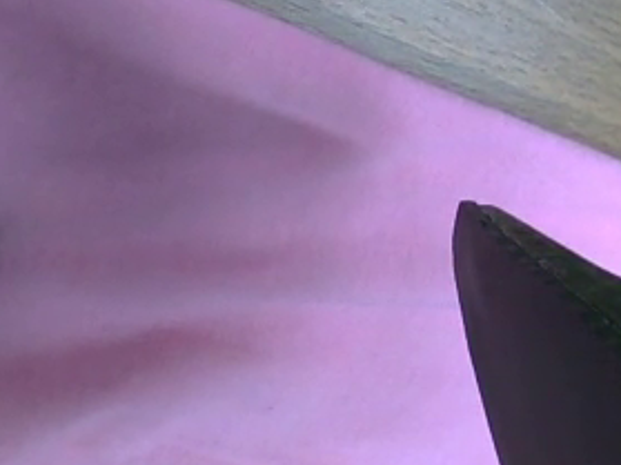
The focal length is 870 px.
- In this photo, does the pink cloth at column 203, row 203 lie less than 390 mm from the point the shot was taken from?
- Yes.
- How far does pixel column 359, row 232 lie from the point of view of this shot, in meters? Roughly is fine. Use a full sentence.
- Pixel column 359, row 232 sits 0.18 m from the camera.
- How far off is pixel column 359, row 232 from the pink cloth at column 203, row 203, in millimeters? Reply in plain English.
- Straight-line distance, the pink cloth at column 203, row 203 to pixel column 359, row 232: 34 mm.
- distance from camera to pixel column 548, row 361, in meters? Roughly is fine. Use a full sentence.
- Relative to the camera, pixel column 548, row 361 sits at a depth of 0.11 m.
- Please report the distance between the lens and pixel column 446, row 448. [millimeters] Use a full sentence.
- In this image, the depth of pixel column 446, row 448 is roughly 209 mm.
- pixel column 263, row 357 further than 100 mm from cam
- Yes.
